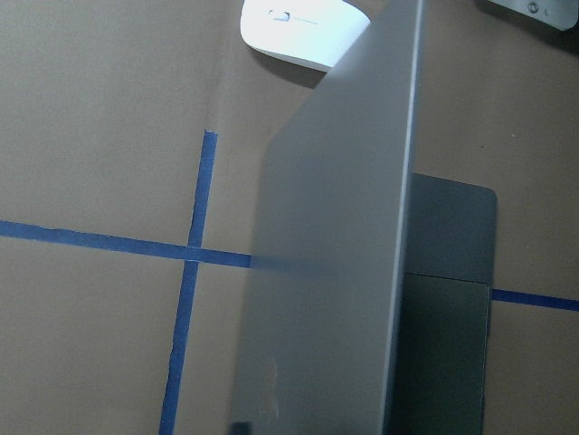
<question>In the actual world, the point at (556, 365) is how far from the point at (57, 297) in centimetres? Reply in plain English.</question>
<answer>Roughly 42.0 centimeters.</answer>
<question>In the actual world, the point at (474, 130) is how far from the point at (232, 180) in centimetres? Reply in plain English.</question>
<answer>Roughly 22.6 centimeters.</answer>
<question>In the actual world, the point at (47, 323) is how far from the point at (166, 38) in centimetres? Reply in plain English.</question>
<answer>Roughly 21.4 centimeters.</answer>
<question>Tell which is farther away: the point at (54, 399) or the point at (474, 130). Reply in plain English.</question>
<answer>The point at (474, 130) is the more distant one.</answer>
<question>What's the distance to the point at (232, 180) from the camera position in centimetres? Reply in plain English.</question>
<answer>The point at (232, 180) sits about 31.4 centimeters away.</answer>
